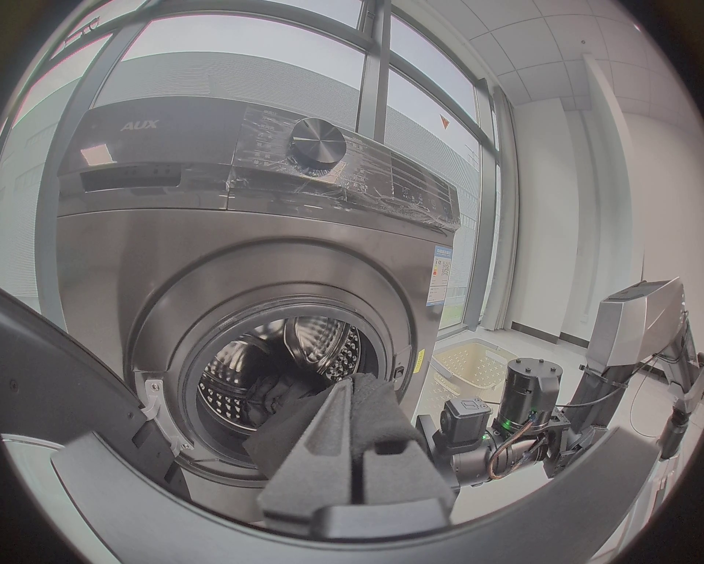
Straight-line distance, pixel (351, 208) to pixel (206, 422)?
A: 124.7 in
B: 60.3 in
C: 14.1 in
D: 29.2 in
C
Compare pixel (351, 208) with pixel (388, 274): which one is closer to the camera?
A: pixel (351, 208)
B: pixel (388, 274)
A
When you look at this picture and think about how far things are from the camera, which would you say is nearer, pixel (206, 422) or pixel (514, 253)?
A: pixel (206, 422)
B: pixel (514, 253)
A
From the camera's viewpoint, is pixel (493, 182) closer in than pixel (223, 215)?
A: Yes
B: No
B
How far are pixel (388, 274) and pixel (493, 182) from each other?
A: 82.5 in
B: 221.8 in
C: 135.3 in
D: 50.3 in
A
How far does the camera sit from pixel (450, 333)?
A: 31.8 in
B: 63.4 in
B
